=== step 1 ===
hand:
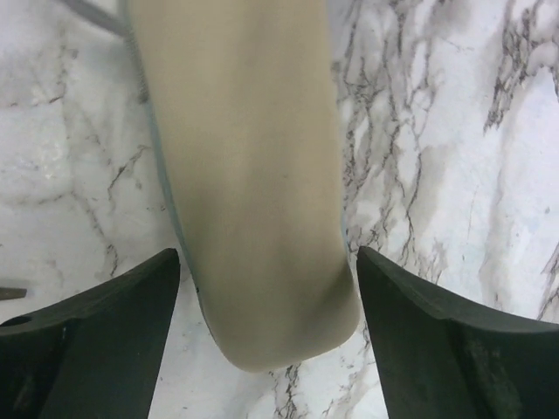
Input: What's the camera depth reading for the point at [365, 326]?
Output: approx. 214mm
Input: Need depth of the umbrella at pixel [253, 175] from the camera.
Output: approx. 121mm
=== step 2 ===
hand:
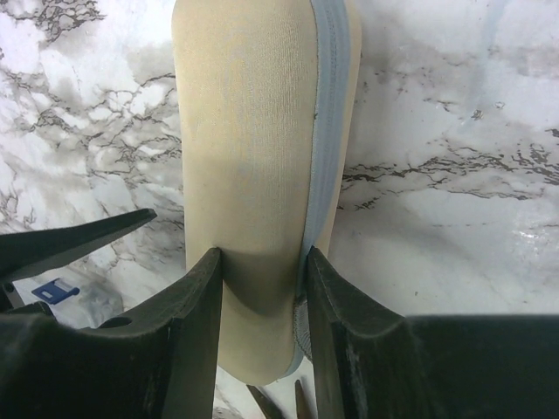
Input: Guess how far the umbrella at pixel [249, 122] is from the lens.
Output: approx. 119mm
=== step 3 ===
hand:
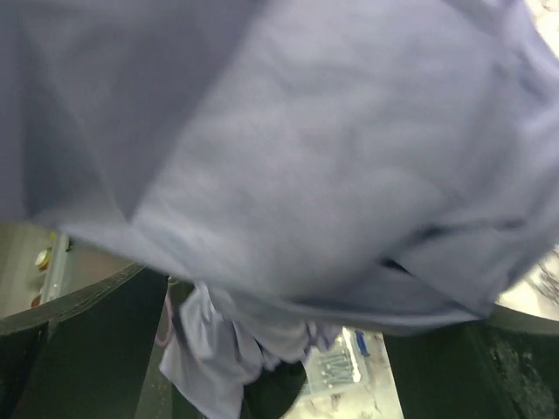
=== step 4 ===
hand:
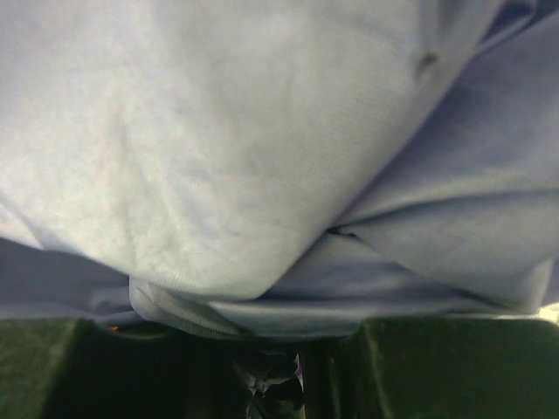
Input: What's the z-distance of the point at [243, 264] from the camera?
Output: approx. 60mm
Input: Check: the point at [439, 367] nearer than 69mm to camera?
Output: yes
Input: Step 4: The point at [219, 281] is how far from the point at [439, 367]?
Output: approx. 38mm
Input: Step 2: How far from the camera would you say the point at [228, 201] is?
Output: approx. 132mm
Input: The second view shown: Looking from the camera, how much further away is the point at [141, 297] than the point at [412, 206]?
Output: approx. 126mm
